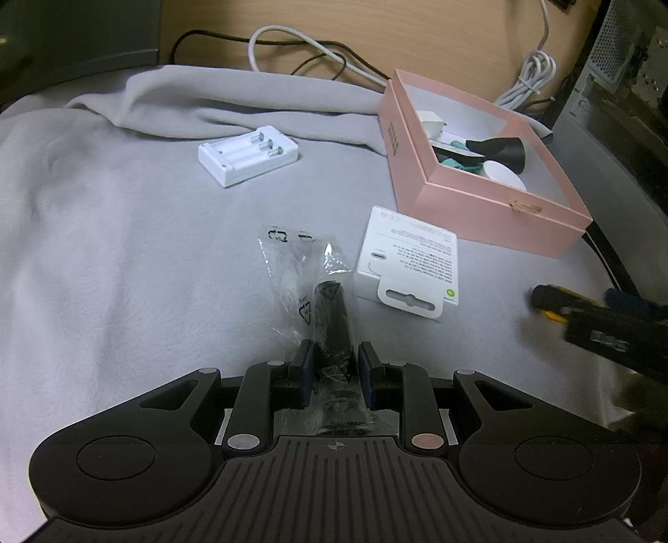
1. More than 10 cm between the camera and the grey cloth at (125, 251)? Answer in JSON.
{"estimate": true}
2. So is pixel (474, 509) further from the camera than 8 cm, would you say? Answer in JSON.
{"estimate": false}
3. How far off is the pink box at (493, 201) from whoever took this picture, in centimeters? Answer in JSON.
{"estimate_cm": 22.2}
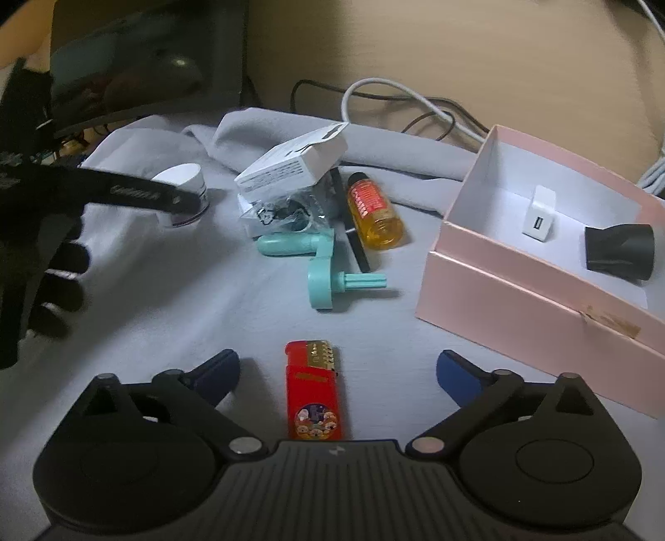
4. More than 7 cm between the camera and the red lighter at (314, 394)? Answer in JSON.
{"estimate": true}
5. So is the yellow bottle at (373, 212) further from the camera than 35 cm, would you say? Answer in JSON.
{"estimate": false}
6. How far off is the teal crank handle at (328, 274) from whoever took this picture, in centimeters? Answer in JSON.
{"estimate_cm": 17.2}
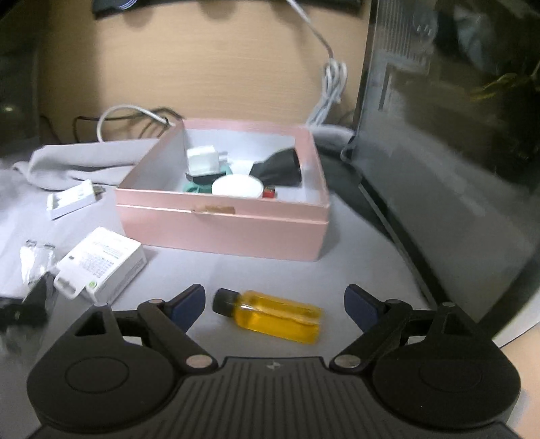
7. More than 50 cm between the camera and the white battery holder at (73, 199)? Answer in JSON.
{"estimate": false}
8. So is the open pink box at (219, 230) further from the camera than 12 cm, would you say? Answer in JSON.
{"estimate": true}
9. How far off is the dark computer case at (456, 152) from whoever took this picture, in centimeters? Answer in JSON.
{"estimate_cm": 16.8}
